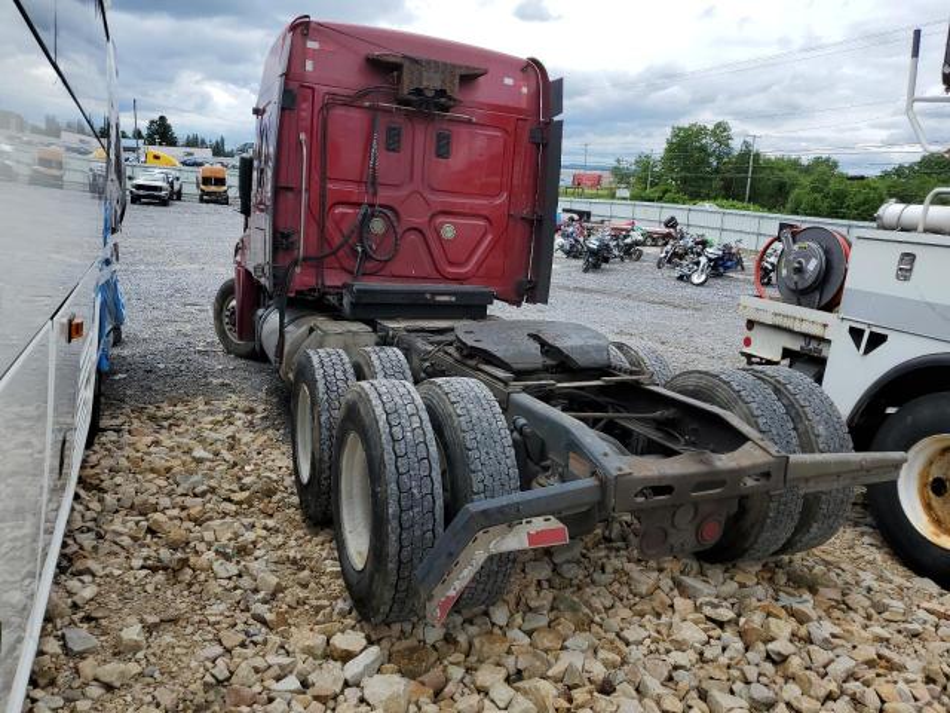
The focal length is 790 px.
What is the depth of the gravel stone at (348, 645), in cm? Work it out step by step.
Edges: (329, 644), (367, 644)
True span ~ 15.1 cm
Apparent span = 367 - 329 = 38 px
Distance from the camera = focal length * true span / apparent span = 790 * 15.1 / 38 = 313.9 cm
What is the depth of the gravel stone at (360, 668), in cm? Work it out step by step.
Edges: (344, 680), (382, 652)
True span ~ 18.0 cm
Apparent span = sqrt((382 - 344)**2 + (680 - 652)**2) = 47 px
Distance from the camera = focal length * true span / apparent span = 790 * 18.0 / 47 = 302.6 cm
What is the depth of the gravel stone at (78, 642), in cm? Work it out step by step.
Edges: (63, 641), (98, 641)
True span ~ 13.7 cm
Apparent span = 98 - 63 = 35 px
Distance from the camera = focal length * true span / apparent span = 790 * 13.7 / 35 = 309.2 cm
